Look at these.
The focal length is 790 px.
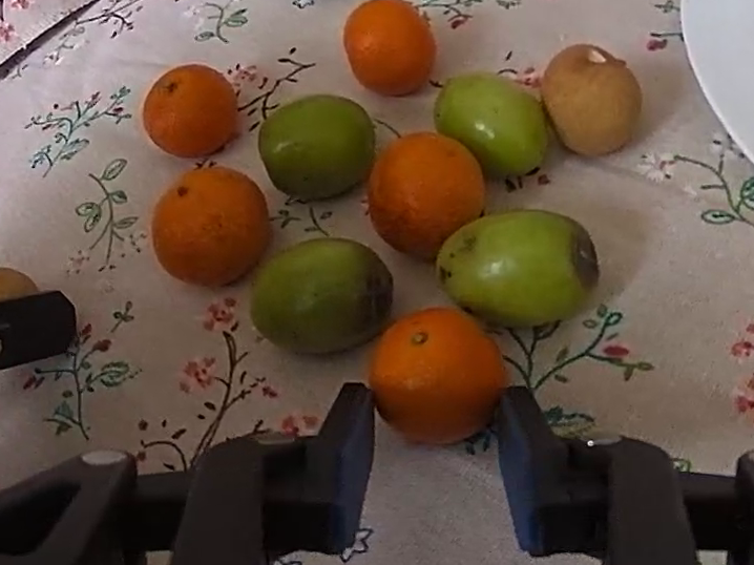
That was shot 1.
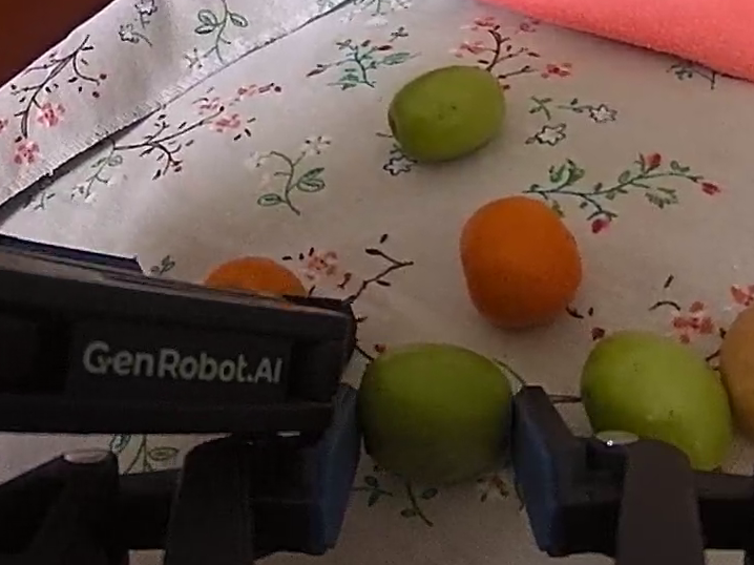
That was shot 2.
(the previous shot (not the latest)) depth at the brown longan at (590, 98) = 0.20 m
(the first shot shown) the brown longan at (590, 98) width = 0.03 m
